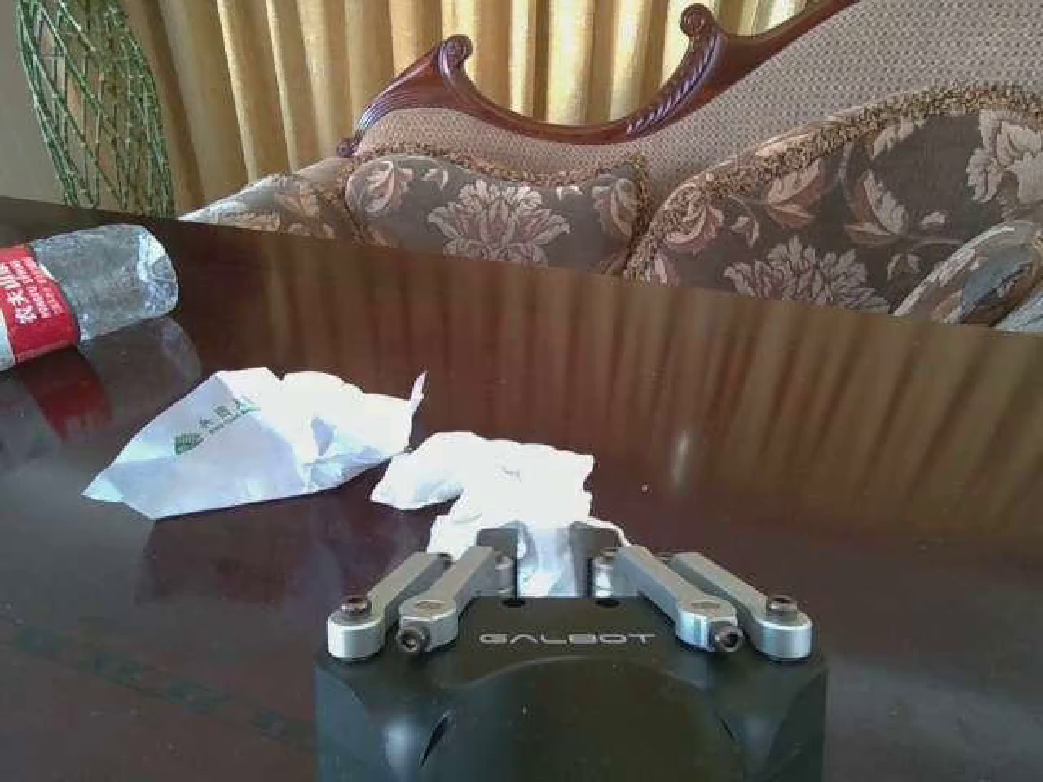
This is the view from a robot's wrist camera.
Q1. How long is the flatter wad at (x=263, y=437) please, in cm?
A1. approximately 13.0 cm

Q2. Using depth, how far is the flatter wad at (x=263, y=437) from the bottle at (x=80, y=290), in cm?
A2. approximately 19.1 cm

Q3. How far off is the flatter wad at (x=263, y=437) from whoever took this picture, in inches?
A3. approximately 9.9 in

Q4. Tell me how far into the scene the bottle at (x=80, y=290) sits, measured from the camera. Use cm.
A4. approximately 35.3 cm

